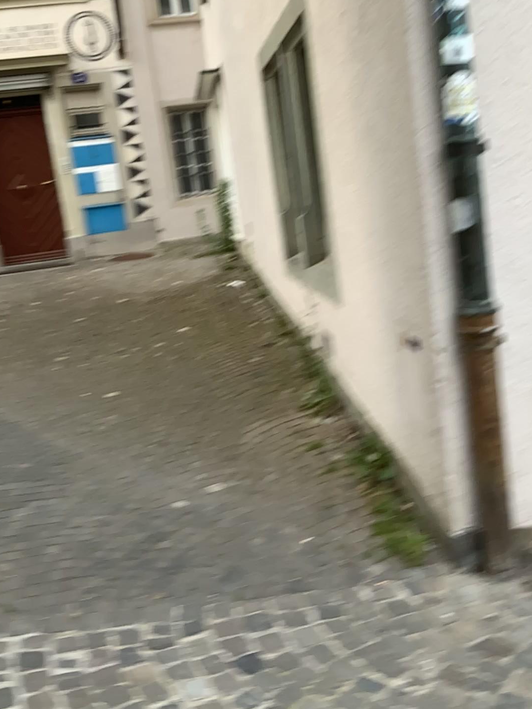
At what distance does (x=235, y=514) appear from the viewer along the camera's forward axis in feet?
11.1

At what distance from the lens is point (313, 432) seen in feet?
14.0

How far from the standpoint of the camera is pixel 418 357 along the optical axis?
9.75ft

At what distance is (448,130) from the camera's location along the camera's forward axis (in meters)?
2.49

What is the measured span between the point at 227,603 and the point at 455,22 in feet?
6.55

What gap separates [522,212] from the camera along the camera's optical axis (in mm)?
2656

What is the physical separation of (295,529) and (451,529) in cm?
64

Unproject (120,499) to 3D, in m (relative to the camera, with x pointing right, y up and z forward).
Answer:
(-0.66, -0.65, 3.64)

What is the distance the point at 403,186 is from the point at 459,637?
1.49 meters

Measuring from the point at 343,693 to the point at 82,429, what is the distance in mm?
2877

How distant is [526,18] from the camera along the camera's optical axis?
2.53 m

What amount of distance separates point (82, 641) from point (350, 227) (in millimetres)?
2197

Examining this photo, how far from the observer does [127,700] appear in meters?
2.23

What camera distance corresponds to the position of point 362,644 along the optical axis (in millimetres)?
2419

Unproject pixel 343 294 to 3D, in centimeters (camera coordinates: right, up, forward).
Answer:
(42, 32, 427)

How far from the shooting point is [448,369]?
8.90 feet

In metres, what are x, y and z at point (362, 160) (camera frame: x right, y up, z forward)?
(0.40, 0.81, 3.32)
